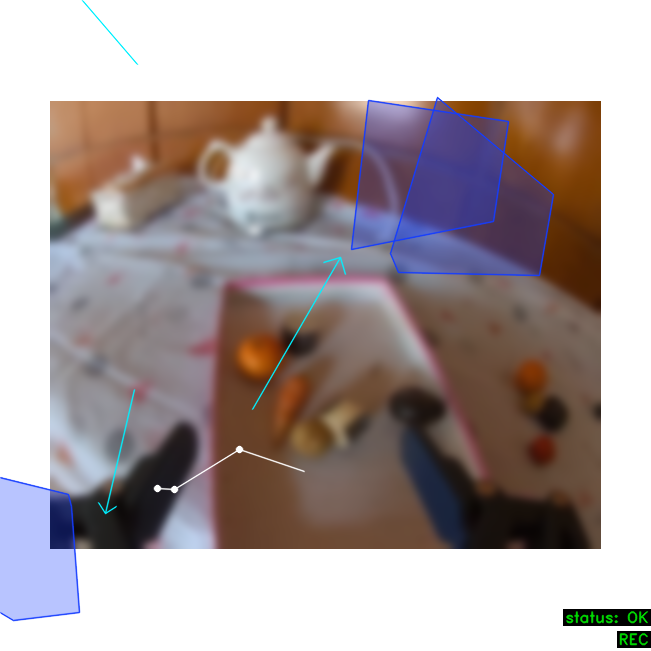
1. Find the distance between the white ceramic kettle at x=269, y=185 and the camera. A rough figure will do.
Approx. 42 centimeters.
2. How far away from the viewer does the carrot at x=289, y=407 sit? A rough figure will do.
Approx. 22 centimeters.
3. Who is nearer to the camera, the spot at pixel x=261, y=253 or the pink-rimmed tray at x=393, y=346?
The pink-rimmed tray at x=393, y=346.
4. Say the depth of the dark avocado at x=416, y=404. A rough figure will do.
Approx. 21 centimeters.
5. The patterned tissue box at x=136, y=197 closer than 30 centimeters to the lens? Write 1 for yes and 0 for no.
0
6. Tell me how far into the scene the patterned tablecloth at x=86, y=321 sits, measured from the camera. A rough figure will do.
Approx. 28 centimeters.
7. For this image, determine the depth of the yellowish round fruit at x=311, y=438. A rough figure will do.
Approx. 19 centimeters.
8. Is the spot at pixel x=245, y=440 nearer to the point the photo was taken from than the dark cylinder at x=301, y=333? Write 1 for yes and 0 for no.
1
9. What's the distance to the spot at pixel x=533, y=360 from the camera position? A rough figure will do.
Approx. 29 centimeters.
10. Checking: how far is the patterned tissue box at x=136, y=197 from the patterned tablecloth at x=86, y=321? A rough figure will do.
Approx. 30 centimeters.
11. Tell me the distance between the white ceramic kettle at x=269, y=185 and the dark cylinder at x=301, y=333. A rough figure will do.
Approx. 28 centimeters.
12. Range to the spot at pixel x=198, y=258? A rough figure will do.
Approx. 39 centimeters.
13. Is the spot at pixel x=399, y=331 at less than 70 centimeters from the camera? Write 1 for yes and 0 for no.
1
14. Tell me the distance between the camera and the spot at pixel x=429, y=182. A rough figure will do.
Approx. 48 centimeters.
